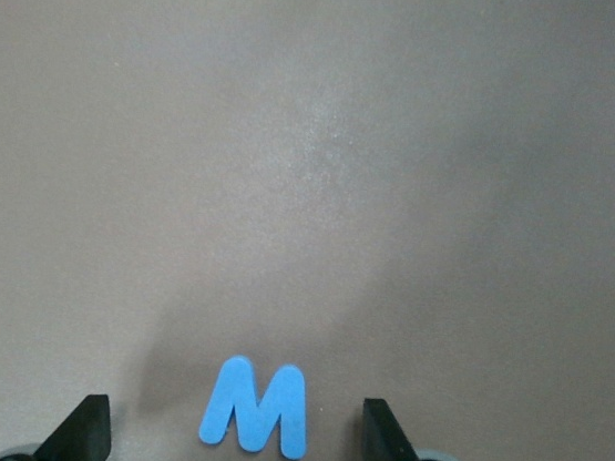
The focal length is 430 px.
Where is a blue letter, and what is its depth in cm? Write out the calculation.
Pixel: (234, 391)
Edges: (210, 397), (305, 415)
Size in pixels = sqrt((305 - 210)^2 + (415 - 397)^2) = 97 px
Real size ≈ 3.4 cm
Depth = focal length * real size / size in pixels = 430 * 3.4 / 97 = 15.1 cm
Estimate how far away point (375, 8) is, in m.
0.175
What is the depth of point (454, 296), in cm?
16.0
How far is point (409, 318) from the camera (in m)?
0.160
